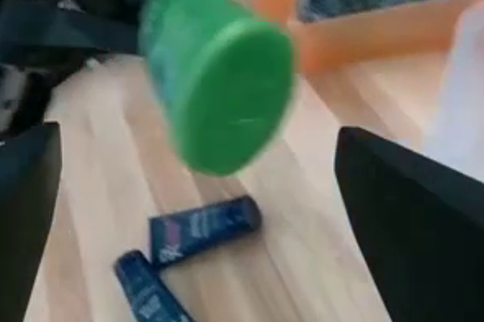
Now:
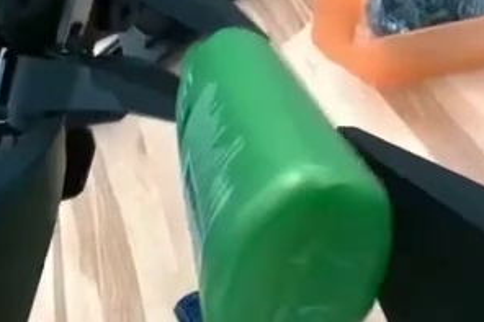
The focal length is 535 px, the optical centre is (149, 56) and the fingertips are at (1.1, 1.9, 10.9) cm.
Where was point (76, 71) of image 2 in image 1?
[54, 11]
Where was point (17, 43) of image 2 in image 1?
out of view
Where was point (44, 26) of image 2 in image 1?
out of view
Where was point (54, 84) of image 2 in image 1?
[34, 22]
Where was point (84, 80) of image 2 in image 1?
[60, 20]
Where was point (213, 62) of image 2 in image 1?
out of view
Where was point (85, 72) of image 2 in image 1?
[62, 13]
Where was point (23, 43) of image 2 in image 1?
out of view
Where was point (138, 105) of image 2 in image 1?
[106, 42]
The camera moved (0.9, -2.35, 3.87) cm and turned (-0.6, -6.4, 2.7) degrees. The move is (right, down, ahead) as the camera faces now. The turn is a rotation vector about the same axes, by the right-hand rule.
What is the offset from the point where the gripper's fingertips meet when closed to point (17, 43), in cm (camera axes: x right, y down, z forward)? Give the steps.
In image 1: out of view, so can't triangulate
Estimated depth: about 20.3 cm
Right of the camera = (x - centre x) * depth / focal length = (17 - 149) * 20.3 / 535 = -5.0 cm
Down from the camera = (y - centre y) * depth / focal length = (43 - 56) * 20.3 / 535 = -0.5 cm
From the fingertips = (right, down, depth) - fingertips = (-5.0, -0.5, 20.3) - (1.1, 1.9, 10.9) = (-6.1, -2.4, 9.4) cm
Would the fingertips close on that exact spot? no
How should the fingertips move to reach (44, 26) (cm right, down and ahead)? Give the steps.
In image 1: out of view, so can't triangulate
Estimated depth: about 20.8 cm
Right of the camera = (x - centre x) * depth / focal length = (44 - 149) * 20.8 / 535 = -4.1 cm
Down from the camera = (y - centre y) * depth / focal length = (26 - 56) * 20.8 / 535 = -1.2 cm
From the fingertips = (right, down, depth) - fingertips = (-4.1, -1.2, 20.8) - (1.1, 1.9, 10.9) = (-5.2, -3.1, 9.9) cm
Would the fingertips close on that exact spot? no
